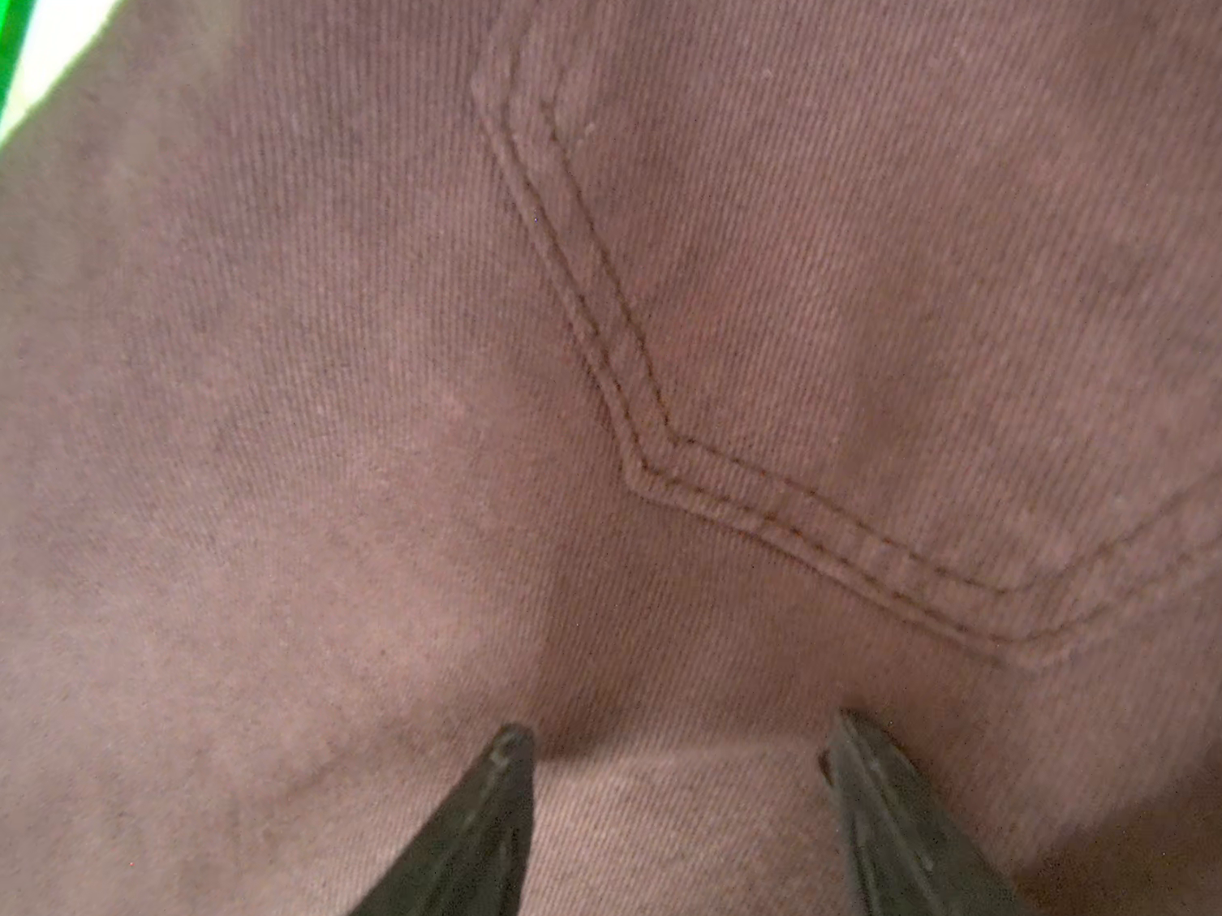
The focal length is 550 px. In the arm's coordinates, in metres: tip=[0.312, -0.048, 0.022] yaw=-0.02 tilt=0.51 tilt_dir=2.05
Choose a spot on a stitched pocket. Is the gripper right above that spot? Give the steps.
Stitched pocket: at (995, 265)
Going straight down, the gripper lands at: (687, 754)
Error right in the image ≈ 0.046 m
Error up in the image ≈ 0.077 m
Image right, in the arm's axes = (cos(yaw), sin(yaw)) = (cos(-0.02), sin(-0.02)) = (1.000, -0.020)
Image up, in the arm's axes = (-sin(yaw), cos(yaw)) = (0.020, 1.000)
Move = error right × image right + error up × image up = 0.046 × (1.000, -0.020) + 0.077 × (0.020, 1.000) = (0.048, 0.076) m
Target = tip + move = (0.312, -0.048) + (0.048, 0.076) = (0.360, 0.028) m
Distance to move = √(0.048² + 0.076²) = 0.090 m
Lined up (within 0.02 m)? 0.090 ≥ 0.02, so no
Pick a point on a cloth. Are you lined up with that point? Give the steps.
Cloth: at (638, 367)
Going straight down, the gripper lands at: (687, 754)
Error right in the image ≈ -0.007 m
Error up in the image ≈ 0.066 m
Image right, in the arm's axes = (cos(yaw), sin(yaw)) = (cos(-0.02), sin(-0.02)) = (1.000, -0.020)
Image up, in the arm's axes = (-sin(yaw), cos(yaw)) = (0.020, 1.000)
Move = error right × image right + error up × image up = -0.007 × (1.000, -0.020) + 0.066 × (0.020, 1.000) = (-0.006, 0.066) m
Target = tip + move = (0.312, -0.048) + (-0.006, 0.066) = (0.306, 0.018) m
Distance to move = √((-0.006)² + 0.066²) = 0.066 m
Lined up (within 0.02 m)? 0.066 ≥ 0.02, so no
